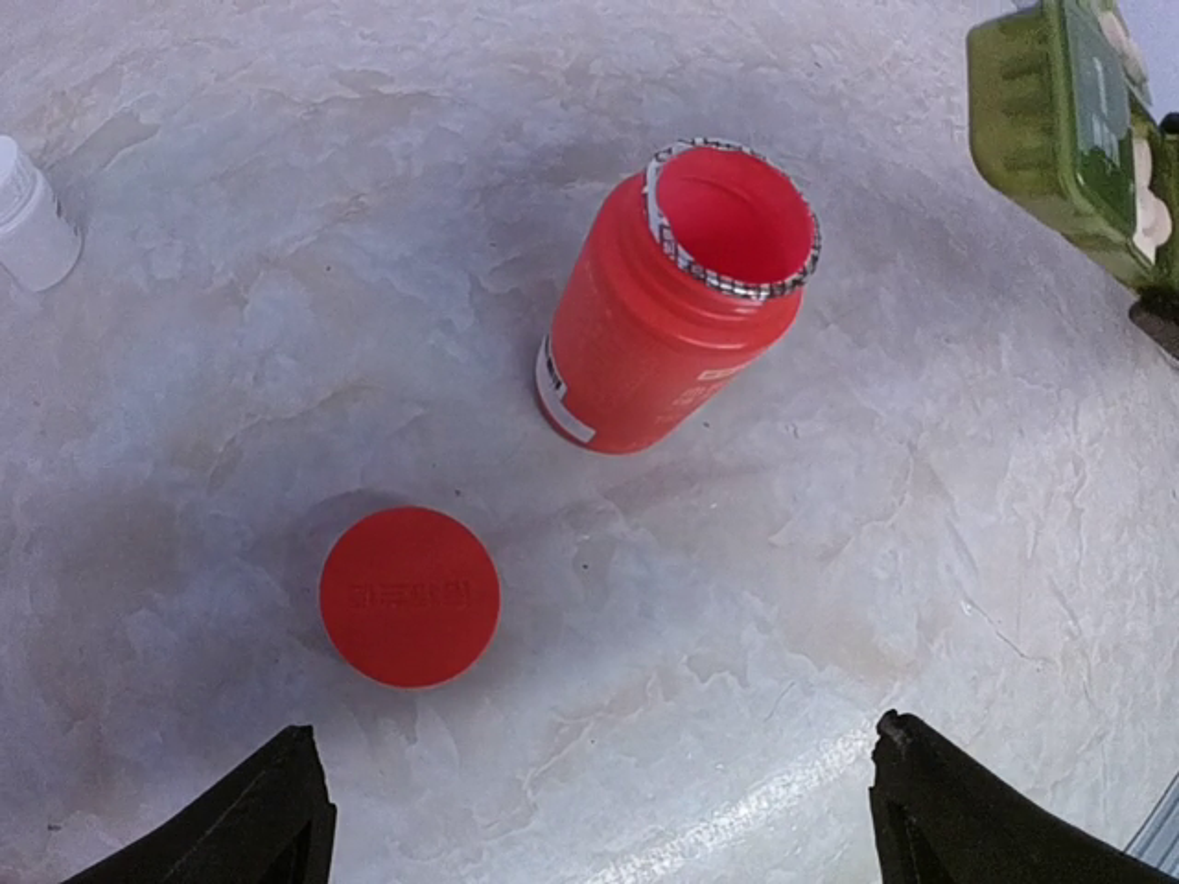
The real width of the red bottle @ x=697, y=258 is roughly 49 millimeters.
The red bottle @ x=697, y=258 sits 132 millimeters from the camera.
From the red bottle @ x=697, y=258 to the red cap @ x=408, y=584 it is 114 millimeters.
